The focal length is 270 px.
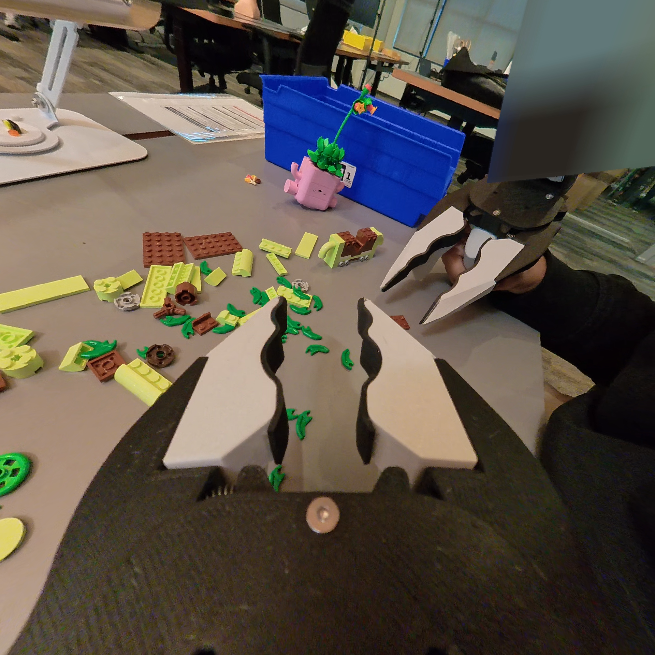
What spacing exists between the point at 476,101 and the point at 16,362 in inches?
66.93

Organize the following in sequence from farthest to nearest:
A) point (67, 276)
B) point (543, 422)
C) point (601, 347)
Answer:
point (601, 347), point (543, 422), point (67, 276)

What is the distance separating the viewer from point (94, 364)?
0.551ft

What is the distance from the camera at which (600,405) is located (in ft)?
0.721

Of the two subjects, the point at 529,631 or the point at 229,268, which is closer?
the point at 529,631

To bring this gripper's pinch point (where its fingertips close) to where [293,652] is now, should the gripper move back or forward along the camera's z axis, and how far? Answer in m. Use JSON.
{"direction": "back", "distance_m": 0.116}

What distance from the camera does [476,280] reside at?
0.725 feet

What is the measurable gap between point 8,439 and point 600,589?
1.016 feet

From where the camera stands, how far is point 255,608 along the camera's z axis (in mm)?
40

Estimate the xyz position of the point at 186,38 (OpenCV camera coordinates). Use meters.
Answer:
(-0.915, -1.872, 1.777)

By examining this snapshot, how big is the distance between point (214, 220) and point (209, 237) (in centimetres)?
4.0

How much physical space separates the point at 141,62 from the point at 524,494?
477.2 centimetres

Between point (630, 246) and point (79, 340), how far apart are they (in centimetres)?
472.0

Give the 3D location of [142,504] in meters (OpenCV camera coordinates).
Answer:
(-0.037, 0.035, 0.055)

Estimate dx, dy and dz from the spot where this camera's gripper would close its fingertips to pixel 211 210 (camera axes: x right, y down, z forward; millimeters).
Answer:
(-133, -119, 162)

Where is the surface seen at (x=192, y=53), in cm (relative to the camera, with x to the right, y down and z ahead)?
(-96.9, -197.7, 197.9)

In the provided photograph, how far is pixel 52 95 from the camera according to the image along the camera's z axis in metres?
0.324

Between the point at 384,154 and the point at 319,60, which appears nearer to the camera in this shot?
the point at 384,154

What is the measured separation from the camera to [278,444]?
7.1 cm

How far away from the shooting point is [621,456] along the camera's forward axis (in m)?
0.180

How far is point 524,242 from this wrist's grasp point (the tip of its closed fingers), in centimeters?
18.3

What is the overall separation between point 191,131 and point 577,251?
11.024 feet

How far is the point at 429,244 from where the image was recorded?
0.804 feet

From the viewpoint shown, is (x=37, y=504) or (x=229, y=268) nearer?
(x=37, y=504)

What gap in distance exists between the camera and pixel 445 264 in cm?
30.1

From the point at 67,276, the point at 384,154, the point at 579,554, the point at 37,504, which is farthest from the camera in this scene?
the point at 384,154

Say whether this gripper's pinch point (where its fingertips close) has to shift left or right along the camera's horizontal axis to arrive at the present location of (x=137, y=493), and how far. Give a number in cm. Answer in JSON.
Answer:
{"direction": "left", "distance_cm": 3.9}
